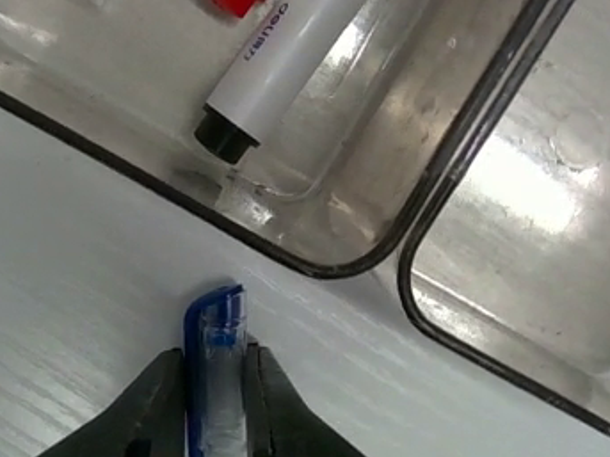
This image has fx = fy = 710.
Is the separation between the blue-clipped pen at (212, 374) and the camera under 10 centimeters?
no
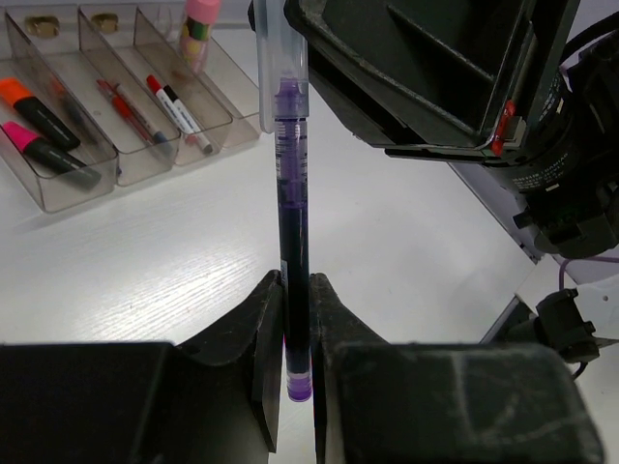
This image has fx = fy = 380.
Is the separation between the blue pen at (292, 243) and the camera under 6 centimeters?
no
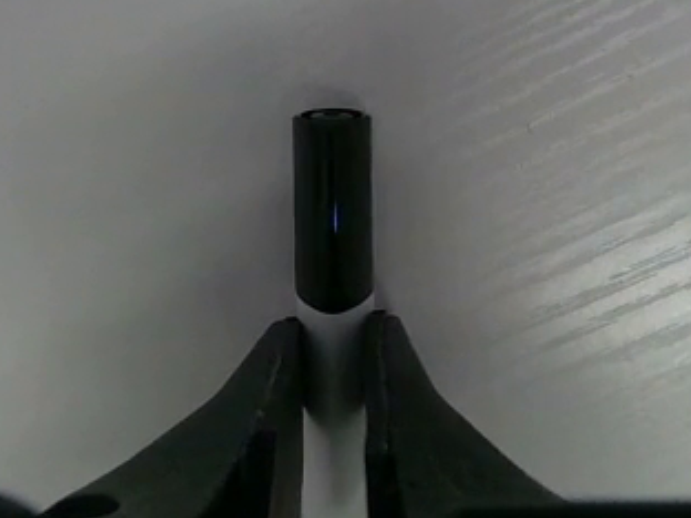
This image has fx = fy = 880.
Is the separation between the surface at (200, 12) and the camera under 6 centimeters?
no
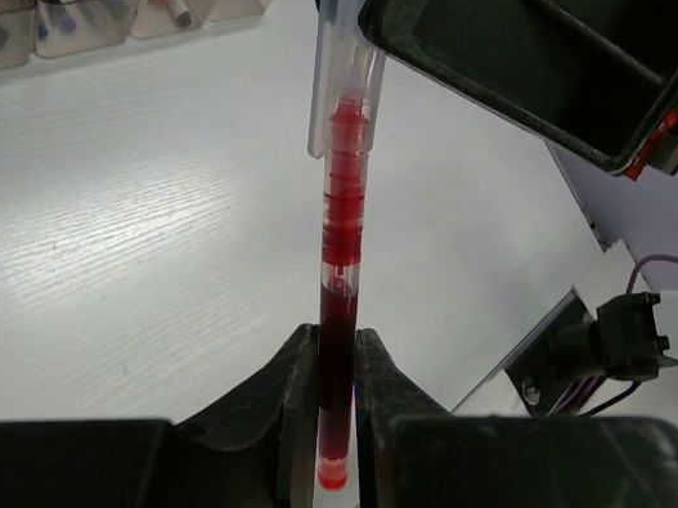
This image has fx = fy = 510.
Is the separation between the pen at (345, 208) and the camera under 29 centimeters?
yes
